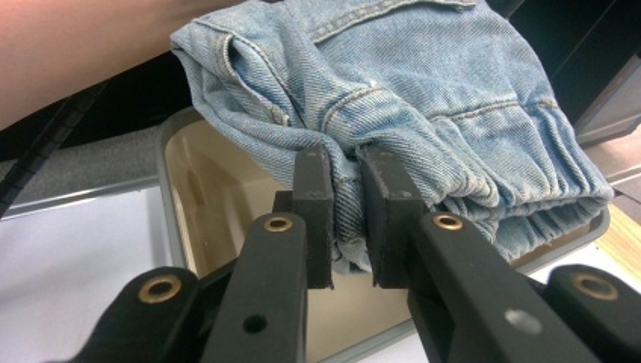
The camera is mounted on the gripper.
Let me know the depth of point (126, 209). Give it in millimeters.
~277 millimeters
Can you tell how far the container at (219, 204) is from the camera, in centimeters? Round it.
~29 centimeters
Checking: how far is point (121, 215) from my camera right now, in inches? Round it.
~11 inches
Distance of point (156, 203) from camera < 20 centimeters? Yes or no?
No
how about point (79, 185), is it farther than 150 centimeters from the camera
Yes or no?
No
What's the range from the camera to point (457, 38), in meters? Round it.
~0.15 meters
